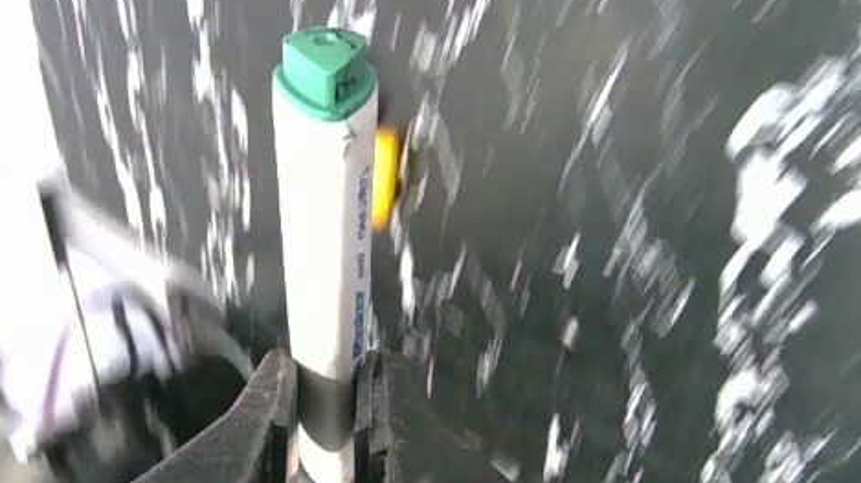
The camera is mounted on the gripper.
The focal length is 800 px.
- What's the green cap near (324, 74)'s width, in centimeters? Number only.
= 1.3
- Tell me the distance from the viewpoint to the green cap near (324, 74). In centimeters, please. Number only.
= 9.5
